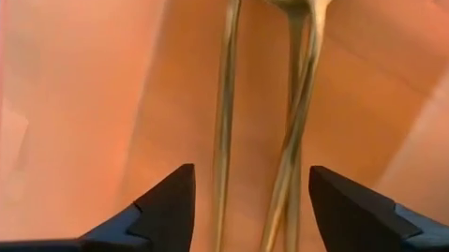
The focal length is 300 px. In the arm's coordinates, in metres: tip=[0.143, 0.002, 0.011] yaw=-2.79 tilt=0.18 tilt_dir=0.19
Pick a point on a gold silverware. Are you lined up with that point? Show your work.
Gold silverware: at (300, 96)
Spot straight below the gripper: (265, 149)
Error right in the image ≈ 0.013 m
Error up in the image ≈ 0.024 m
Image right, in the arm's axes = (cos(yaw), sin(yaw)) = (cos(-2.79), sin(-2.79)) = (-0.939, -0.344)
Image up, in the arm's axes = (-sin(yaw), cos(yaw)) = (0.344, -0.939)
Move = error right × image right + error up × image up = 0.013 × (-0.939, -0.344) + 0.024 × (0.344, -0.939) = (-0.004, -0.027) m
New position = tip + move = (0.143, 0.002) + (-0.004, -0.027) = (0.139, -0.025) m
Length of the move = √((-0.004)² + (-0.027)²) = 0.027 m
Lined up (within 0.02 m)? 0.027 ≥ 0.02, so no
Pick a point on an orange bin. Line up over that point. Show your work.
Orange bin: at (76, 78)
Spot straight below the gripper: (265, 149)
Error right in the image ≈ -0.083 m
Error up in the image ≈ 0.029 m
Image right, in the arm's axes = (cos(yaw), sin(yaw)) = (cos(-2.79), sin(-2.79)) = (-0.939, -0.344)
Image up, in the arm's axes = (-sin(yaw), cos(yaw)) = (0.344, -0.939)
Move = error right × image right + error up × image up = -0.083 × (-0.939, -0.344) + 0.029 × (0.344, -0.939) = (0.088, 0.001) m
New position = tip + move = (0.143, 0.002) + (0.088, 0.001) = (0.231, 0.003) m
Length of the move = √(0.088² + 0.001²) = 0.088 m
Lined up to begin with (within 0.02 m)? 0.088 ≥ 0.02, so no
